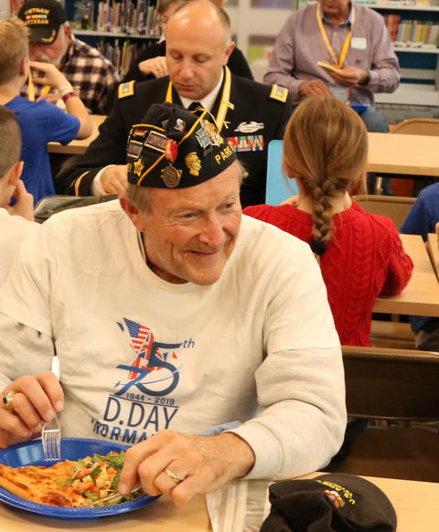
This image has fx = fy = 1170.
the girl with braided hair at x=338, y=217 how wide
Report lengths in meters. -> Roughly 0.28 m.
Need the metal fork at x=52, y=424's length. Report lengths in meters. -> Roughly 0.17 m.
0.06 m wide hole, the metal fork at x=52, y=424 pass or not -> Yes.
What's the 3D distance the girl with braided hair at x=338, y=217 to the metal fork at x=52, y=424, in meters? -> Roughly 0.84 m.
